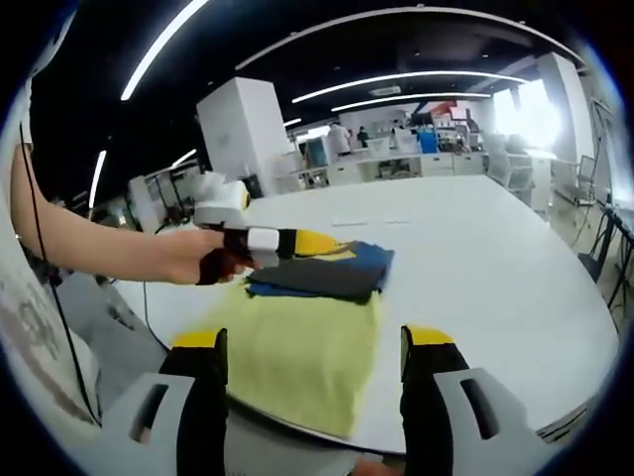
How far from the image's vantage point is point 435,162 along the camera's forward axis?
1.978 m

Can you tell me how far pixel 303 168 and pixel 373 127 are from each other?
5.482m

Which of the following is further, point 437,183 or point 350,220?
point 437,183

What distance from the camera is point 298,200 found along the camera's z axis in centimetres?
115.4

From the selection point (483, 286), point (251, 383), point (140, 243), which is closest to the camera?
point (140, 243)

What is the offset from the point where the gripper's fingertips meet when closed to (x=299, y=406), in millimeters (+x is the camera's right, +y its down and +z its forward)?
(-27, 147, 67)

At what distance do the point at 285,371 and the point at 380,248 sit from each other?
1.129 ft

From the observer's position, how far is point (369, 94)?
5509 millimetres

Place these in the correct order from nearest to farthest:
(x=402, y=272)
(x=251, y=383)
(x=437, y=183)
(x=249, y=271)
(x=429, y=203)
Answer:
(x=251, y=383) < (x=402, y=272) < (x=249, y=271) < (x=429, y=203) < (x=437, y=183)

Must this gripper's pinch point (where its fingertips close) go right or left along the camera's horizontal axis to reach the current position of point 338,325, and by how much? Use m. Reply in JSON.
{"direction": "right", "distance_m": 0.029}

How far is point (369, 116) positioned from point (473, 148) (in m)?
5.863

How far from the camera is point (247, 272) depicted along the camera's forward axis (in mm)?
551

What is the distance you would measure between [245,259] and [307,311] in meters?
0.164

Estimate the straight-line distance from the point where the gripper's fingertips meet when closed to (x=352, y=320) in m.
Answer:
0.204

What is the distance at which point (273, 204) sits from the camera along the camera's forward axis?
1.208 metres

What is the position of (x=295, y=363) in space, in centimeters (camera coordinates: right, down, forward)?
(-2.4, 17.7, 26.0)

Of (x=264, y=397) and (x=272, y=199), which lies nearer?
(x=264, y=397)

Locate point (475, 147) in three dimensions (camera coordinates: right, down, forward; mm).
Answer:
(2030, -1146, 1852)

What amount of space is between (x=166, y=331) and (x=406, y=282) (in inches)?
20.95

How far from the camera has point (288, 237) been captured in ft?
0.731

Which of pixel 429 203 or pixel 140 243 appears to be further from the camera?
pixel 429 203

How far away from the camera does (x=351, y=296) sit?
36.0 centimetres

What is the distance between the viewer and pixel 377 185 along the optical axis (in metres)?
1.045

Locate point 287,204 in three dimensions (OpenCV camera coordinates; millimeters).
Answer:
(-135, -185, 1125)

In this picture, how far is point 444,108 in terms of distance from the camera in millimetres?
5845

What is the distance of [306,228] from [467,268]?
52.9 cm

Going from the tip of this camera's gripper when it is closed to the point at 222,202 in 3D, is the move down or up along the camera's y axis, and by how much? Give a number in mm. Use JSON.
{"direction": "up", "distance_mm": 100}
